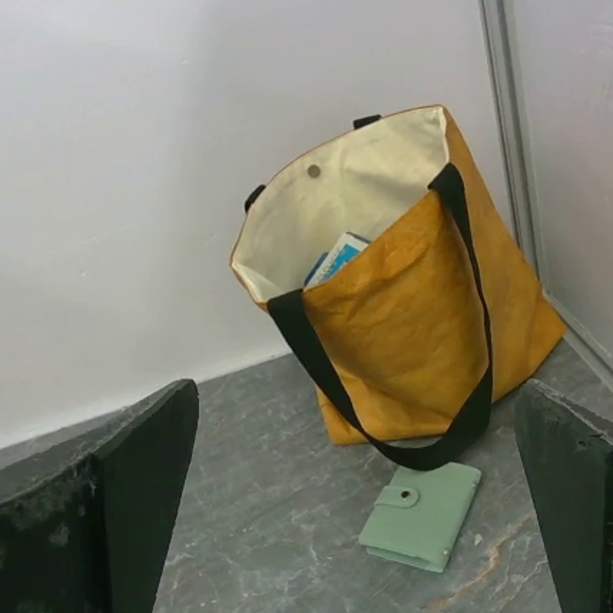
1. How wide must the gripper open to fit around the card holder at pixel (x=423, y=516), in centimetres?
8.2 cm.
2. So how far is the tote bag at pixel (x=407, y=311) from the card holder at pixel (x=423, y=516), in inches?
7.1 in.
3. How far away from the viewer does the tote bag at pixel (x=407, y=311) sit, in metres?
0.472 m.
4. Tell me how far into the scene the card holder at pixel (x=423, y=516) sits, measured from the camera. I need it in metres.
0.492 m.
